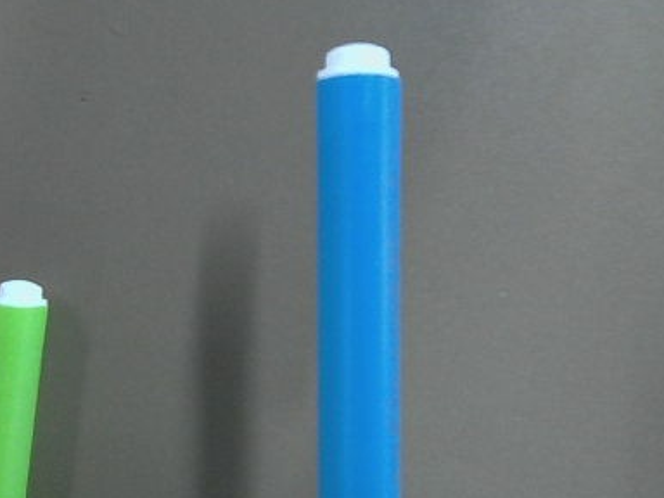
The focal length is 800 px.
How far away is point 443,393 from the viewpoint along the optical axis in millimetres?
235

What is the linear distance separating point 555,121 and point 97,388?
0.506ft

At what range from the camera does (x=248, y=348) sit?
23.3cm

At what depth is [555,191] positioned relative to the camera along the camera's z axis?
236 millimetres

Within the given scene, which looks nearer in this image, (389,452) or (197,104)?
(389,452)

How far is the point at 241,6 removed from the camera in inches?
9.16

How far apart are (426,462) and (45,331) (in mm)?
116

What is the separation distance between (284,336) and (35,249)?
0.253 feet

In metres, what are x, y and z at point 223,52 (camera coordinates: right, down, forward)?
(-0.032, -0.058, 0.233)

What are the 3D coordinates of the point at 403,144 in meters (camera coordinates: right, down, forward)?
(0.021, -0.031, 0.235)

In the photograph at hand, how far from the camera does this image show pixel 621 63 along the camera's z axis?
23.7 cm

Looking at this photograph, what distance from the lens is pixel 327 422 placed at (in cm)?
15.0

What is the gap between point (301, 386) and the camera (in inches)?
9.20

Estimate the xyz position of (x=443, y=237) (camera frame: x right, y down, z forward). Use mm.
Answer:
(32, -3, 235)

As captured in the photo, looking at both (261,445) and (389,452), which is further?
(261,445)

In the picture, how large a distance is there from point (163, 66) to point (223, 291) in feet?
0.23

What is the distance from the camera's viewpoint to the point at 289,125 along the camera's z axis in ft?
0.77

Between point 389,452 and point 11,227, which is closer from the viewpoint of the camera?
point 389,452

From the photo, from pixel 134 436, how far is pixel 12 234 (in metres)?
0.07

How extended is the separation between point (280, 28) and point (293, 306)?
8.2 cm

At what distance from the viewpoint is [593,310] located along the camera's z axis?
0.24 metres
